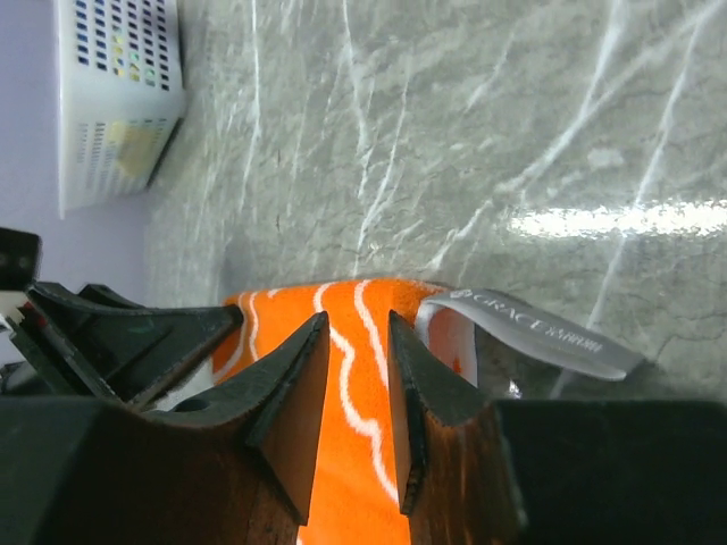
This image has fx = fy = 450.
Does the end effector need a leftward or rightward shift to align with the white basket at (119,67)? left
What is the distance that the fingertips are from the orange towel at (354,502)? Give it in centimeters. 9.1
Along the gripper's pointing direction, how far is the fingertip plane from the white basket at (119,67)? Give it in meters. 0.304
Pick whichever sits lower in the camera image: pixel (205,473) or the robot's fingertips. pixel (205,473)
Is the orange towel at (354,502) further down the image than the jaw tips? yes
